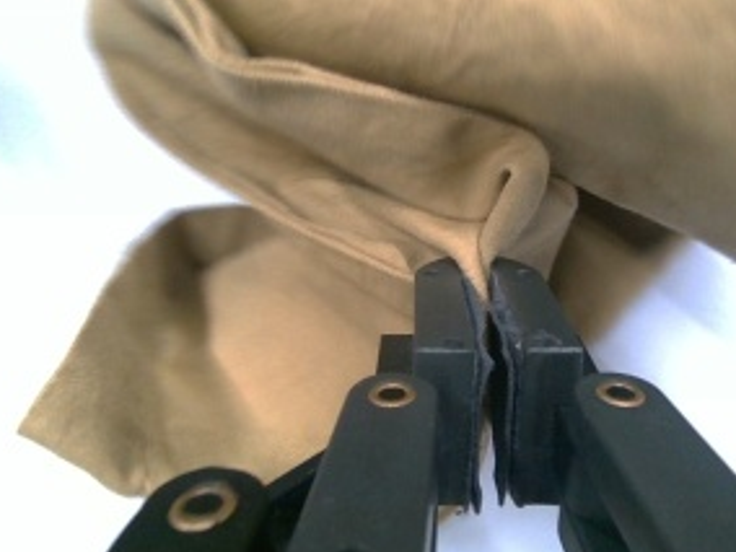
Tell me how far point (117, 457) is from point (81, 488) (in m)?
0.019

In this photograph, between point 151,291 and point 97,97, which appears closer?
point 151,291

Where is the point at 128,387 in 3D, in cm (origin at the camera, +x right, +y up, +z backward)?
(-5.8, -2.7, -14.6)

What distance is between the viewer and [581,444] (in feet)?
0.210

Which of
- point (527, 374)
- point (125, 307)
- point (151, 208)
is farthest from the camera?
point (151, 208)

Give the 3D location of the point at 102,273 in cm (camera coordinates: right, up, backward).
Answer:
(-8.0, 0.1, -18.1)

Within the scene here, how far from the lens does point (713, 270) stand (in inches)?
5.92

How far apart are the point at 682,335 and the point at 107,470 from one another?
14.4 centimetres

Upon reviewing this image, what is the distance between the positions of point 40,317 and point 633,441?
17.2 centimetres

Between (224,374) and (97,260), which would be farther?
(97,260)

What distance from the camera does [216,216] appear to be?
177 millimetres

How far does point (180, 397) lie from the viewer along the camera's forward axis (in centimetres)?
13.9

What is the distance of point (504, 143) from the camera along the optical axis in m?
0.087

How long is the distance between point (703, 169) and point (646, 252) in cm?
8.2

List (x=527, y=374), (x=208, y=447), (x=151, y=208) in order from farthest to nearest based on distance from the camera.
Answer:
(x=151, y=208) → (x=208, y=447) → (x=527, y=374)

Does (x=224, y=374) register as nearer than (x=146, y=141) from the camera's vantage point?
Yes

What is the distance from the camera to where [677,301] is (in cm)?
14.8

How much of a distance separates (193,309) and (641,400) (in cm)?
12.6

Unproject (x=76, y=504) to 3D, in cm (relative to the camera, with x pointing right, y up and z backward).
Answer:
(-6.8, -5.4, -14.1)

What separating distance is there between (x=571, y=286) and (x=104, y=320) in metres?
0.129

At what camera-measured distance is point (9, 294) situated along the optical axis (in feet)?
0.599

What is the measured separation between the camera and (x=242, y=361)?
0.140m

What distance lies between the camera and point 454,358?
0.242ft
